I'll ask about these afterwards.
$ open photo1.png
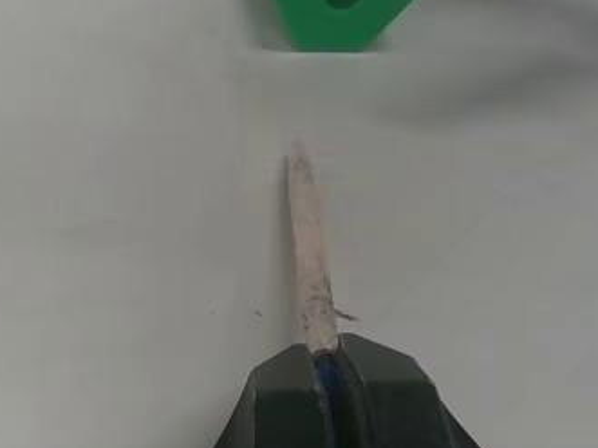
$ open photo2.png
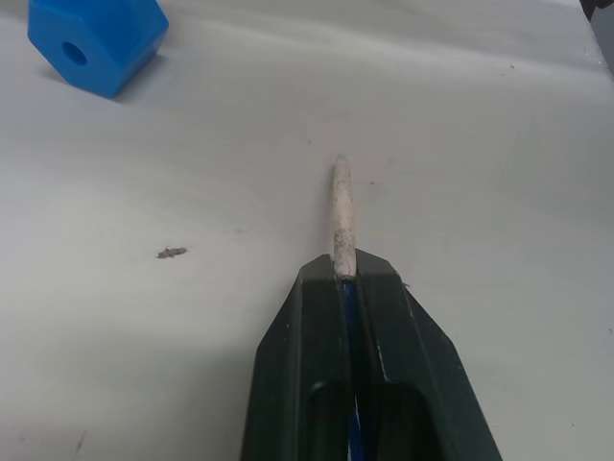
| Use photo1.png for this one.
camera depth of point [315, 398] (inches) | 2.8 |
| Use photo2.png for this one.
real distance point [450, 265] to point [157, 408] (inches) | 3.3 |
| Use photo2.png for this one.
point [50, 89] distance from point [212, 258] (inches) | 3.6 |
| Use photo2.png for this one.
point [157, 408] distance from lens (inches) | 3.1 |
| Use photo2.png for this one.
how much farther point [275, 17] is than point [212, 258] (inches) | 2.5 |
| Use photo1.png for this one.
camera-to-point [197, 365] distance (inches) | 4.0 |
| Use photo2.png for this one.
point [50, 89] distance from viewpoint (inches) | 5.2 |
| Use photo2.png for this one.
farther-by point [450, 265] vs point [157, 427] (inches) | 1.2 |
